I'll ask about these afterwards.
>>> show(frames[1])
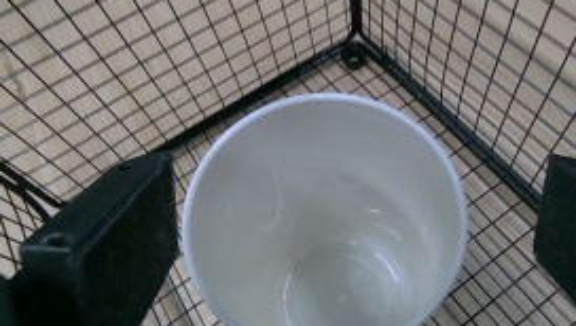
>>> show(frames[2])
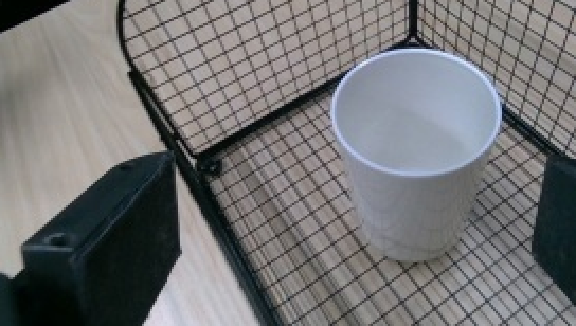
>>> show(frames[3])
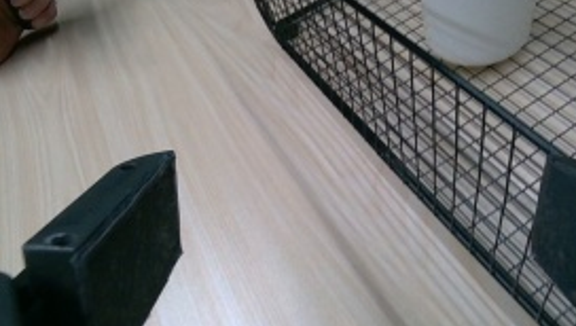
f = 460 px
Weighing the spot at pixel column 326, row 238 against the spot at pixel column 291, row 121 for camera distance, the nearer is the spot at pixel column 326, row 238.
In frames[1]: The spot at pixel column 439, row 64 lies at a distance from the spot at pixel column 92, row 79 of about 22.3 centimeters.
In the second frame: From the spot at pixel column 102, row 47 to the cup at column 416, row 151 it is 33.2 centimeters.
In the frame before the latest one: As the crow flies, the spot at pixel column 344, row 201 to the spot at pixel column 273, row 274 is 6.4 centimeters.
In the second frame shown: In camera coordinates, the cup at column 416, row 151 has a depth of 26.4 centimeters.
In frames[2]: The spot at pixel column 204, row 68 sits 40.5 centimeters from the camera.
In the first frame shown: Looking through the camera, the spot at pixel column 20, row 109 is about 30.5 centimeters away.
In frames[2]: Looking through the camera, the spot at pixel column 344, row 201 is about 30.2 centimeters away.
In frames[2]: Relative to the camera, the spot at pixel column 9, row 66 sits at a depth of 46.1 centimeters.
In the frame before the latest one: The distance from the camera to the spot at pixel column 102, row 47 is 45.0 centimeters.
